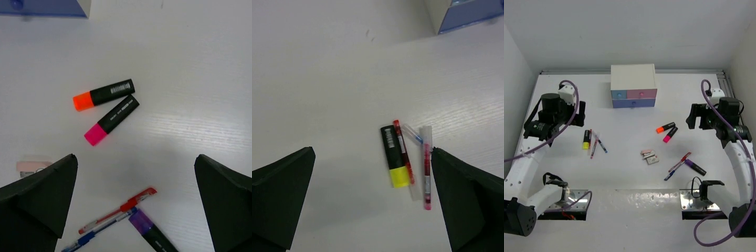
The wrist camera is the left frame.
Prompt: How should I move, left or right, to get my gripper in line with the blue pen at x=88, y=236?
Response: left

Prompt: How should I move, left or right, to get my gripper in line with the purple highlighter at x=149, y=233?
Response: right

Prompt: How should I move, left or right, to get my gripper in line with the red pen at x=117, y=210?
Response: left

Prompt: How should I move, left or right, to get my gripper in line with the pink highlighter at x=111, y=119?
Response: left

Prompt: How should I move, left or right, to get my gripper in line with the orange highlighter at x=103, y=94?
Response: left

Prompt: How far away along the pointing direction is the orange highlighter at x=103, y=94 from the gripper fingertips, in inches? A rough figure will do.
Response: around 7 in

